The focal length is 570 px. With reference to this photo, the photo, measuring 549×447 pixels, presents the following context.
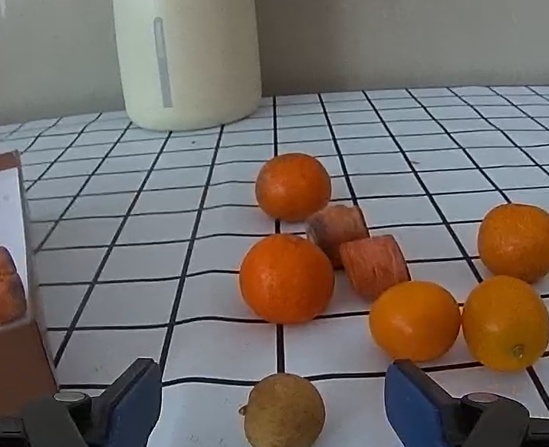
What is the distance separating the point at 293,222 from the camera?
1.068ft

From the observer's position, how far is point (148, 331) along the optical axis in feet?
0.793

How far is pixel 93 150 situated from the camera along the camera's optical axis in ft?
1.582

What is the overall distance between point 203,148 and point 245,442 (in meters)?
0.316

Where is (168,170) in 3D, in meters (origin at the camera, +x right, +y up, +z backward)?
(-0.079, 0.039, -0.423)

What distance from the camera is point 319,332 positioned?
0.233 m

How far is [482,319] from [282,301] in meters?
0.079

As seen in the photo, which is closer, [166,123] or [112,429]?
[112,429]

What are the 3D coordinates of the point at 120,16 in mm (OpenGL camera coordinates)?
(-138, 186, -480)

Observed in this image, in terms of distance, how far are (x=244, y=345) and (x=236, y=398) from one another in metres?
0.032

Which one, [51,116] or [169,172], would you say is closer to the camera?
[169,172]

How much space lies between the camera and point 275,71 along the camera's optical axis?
61.8cm

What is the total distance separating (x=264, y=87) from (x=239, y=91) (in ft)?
0.385

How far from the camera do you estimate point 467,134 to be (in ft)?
1.474

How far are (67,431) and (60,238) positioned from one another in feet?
0.880

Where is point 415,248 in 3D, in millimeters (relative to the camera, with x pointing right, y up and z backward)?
(73, -13, -291)

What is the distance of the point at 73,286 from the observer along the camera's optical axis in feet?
0.916

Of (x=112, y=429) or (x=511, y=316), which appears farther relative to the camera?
(x=511, y=316)

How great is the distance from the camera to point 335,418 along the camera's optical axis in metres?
0.187

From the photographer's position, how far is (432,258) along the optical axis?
0.915ft

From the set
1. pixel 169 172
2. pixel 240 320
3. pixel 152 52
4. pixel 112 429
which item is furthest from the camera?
pixel 152 52

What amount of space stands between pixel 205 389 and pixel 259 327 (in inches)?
1.68

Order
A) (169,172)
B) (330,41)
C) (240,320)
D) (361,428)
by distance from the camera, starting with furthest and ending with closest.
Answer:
(330,41), (169,172), (240,320), (361,428)
